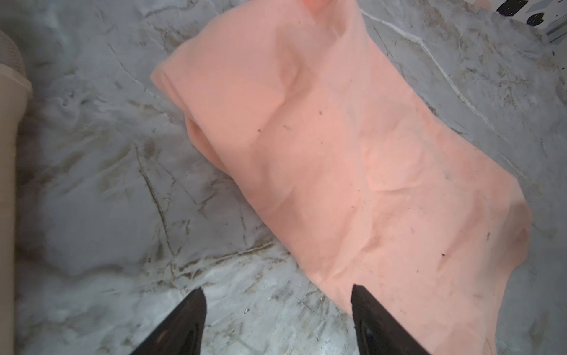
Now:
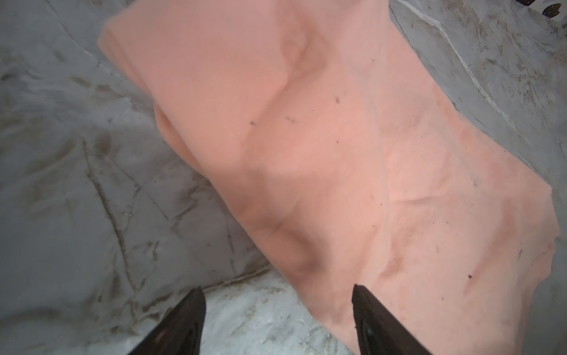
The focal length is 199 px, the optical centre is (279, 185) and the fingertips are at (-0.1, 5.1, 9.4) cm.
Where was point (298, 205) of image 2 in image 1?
[293, 190]
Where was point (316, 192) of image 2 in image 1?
[307, 180]
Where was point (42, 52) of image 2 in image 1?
[106, 83]
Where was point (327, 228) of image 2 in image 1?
[315, 207]
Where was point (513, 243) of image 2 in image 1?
[482, 227]
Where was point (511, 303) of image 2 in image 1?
[483, 281]
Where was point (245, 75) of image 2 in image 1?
[254, 97]
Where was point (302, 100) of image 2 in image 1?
[296, 113]
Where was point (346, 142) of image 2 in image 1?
[328, 143]
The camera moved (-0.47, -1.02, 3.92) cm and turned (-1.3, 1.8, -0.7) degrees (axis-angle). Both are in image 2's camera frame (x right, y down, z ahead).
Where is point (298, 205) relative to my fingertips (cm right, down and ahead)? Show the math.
Match in image 1: (293, 190)
Lens distortion: small
Corrected for the turn = (293, 190) rotated by (1.3, -1.8, 0.7) degrees = (287, 186)
Parallax in y = 186 - 205 = -19 px
Pixels from centre = 186 - 185 = 1 px
Depth = (focal length * move down - pixels from centre * move ahead) / parallax = (199 * (-1.02) - 1 * 3.92) / (-19) = (-202.98 - 3.92) / (-19) = -206.9 / (-19) = 10.9 cm
Right of the camera = (x - centre x) * depth / focal length = (298 - 279) * 10.9 / 199 = 1.0 cm
Down from the camera = (y - centre y) * depth / focal length = (205 - 185) * 10.9 / 199 = 1.1 cm
Offset = (right, down, depth) - fingertips = (1.0, 1.1, 10.9) - (-0.1, 5.1, 9.4) = (1.1, -4.0, 1.5) cm
Between the fingers? no
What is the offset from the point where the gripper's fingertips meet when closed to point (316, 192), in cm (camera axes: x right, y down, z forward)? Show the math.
Match in image 1: (307, 180)
Lens distortion: small
Corrected for the turn = (307, 180) rotated by (1.3, -1.8, 0.7) degrees = (301, 176)
Parallax in y = 176 - 192 = -16 px
Pixels from centre = 176 - 185 = -9 px
Depth = (focal length * move down - pixels from centre * move ahead) / parallax = (199 * (-1.02) - (-9) * 3.92) / (-16) = (-202.98 - (-35.28)) / (-16) = -167.7 / (-16) = 10.5 cm
Right of the camera = (x - centre x) * depth / focal length = (316 - 279) * 10.5 / 199 = 2.0 cm
Down from the camera = (y - centre y) * depth / focal length = (192 - 185) * 10.5 / 199 = 0.4 cm
Offset = (right, down, depth) - fingertips = (2.0, 0.4, 10.5) - (-0.1, 5.1, 9.4) = (2.1, -4.7, 1.1) cm
Between the fingers? no
